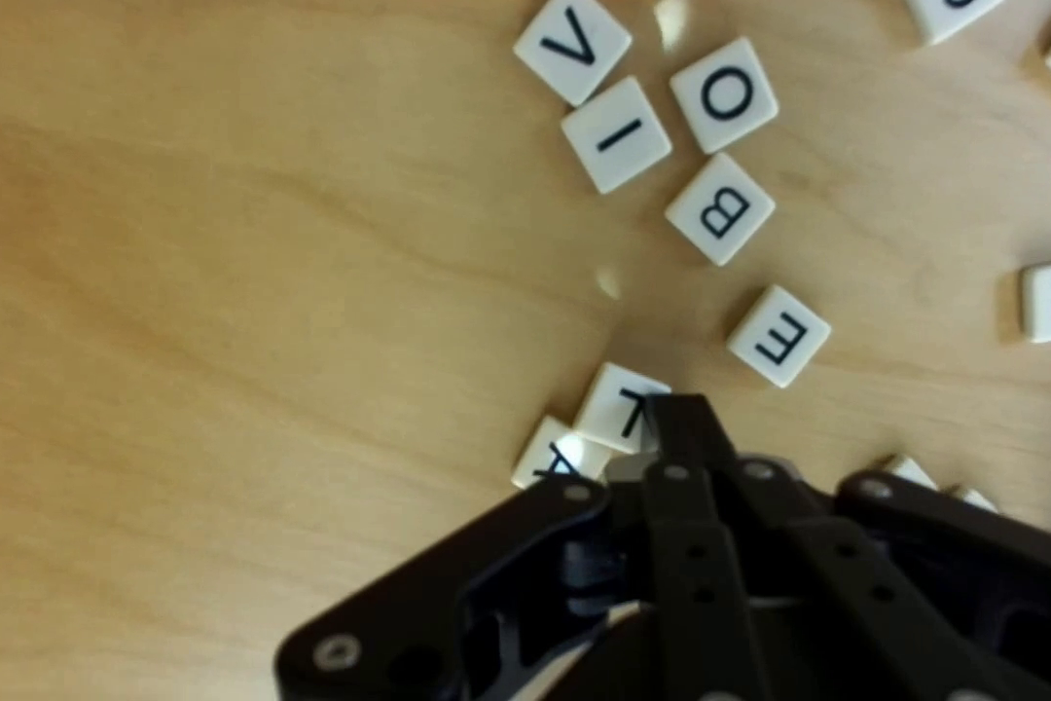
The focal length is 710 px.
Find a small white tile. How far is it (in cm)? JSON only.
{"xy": [782, 332], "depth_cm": 16.9}
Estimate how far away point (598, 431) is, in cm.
17.5
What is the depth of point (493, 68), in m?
0.15
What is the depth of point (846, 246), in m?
0.17
